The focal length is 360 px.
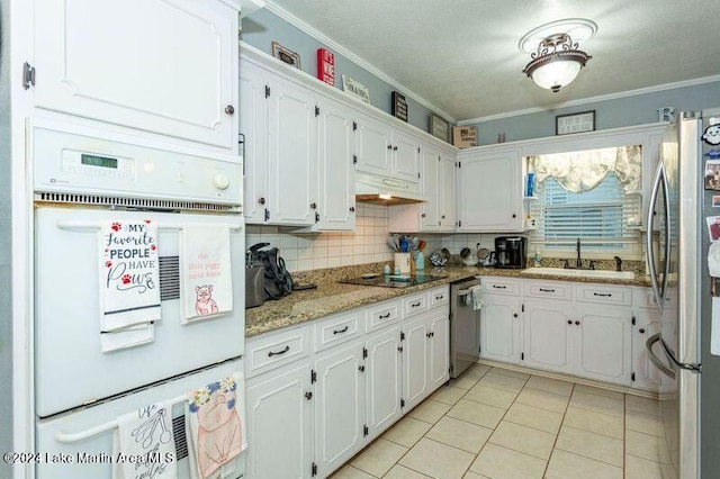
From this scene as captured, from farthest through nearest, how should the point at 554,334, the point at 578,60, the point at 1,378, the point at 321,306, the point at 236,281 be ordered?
the point at 554,334, the point at 578,60, the point at 321,306, the point at 236,281, the point at 1,378

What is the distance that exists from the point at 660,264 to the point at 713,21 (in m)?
1.70

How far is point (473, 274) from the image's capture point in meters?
3.50

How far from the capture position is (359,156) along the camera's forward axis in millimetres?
2555

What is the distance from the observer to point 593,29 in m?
2.35

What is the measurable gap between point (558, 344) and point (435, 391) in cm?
122

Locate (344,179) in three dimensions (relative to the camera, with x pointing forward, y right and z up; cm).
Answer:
(243, -10, 40)

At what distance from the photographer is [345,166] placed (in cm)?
244

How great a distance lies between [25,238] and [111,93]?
18.8 inches

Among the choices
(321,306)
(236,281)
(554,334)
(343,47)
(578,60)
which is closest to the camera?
(236,281)

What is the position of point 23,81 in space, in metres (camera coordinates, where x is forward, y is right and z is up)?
(0.93, -0.87, 0.41)

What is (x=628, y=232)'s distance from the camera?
3496 millimetres

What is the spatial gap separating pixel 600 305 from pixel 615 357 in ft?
1.44

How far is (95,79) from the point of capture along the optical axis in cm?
105

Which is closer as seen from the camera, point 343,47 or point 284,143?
point 284,143

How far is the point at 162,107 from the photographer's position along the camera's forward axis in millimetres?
1210

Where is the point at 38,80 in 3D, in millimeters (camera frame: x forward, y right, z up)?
(949, -841, 417)

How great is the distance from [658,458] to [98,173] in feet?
10.3

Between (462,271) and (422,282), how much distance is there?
105 cm

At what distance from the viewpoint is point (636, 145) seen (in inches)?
129

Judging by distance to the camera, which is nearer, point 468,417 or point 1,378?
point 1,378

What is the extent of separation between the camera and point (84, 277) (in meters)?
1.01

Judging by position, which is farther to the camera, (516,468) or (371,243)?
(371,243)
